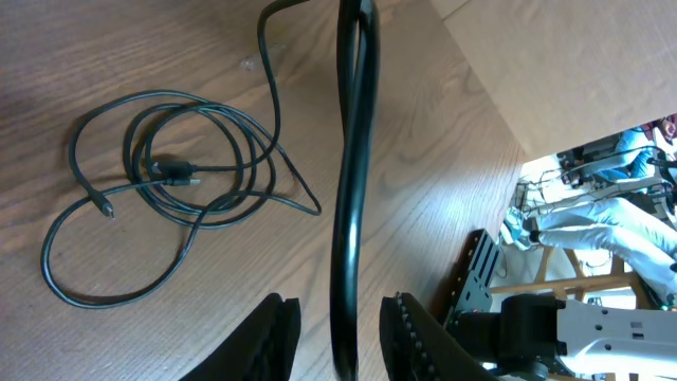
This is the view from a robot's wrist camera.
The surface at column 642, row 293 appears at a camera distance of 61.6 in.
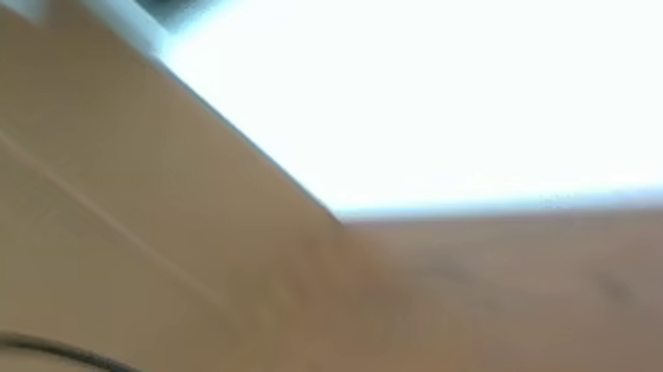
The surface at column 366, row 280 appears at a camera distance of 36.5 in.
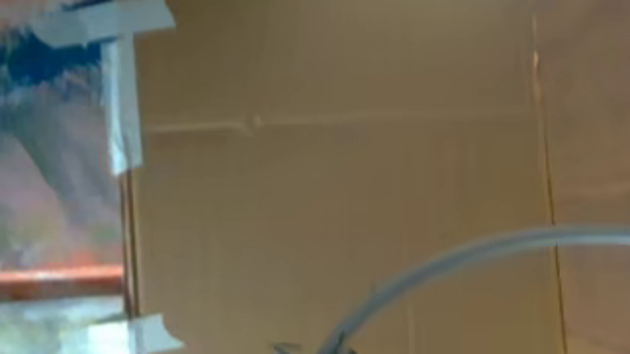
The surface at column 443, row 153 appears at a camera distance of 35.4 in.
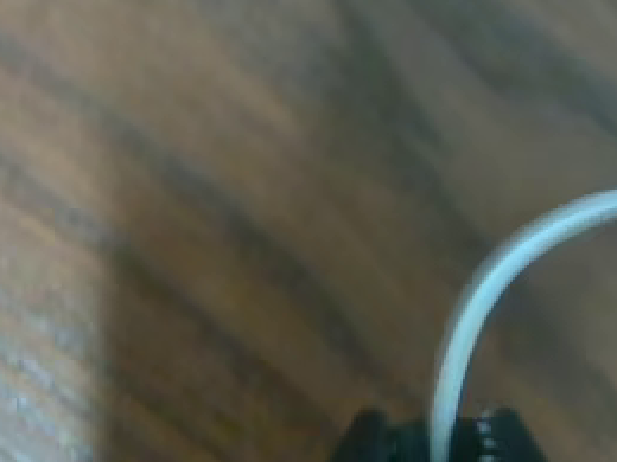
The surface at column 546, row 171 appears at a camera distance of 5.5 in.
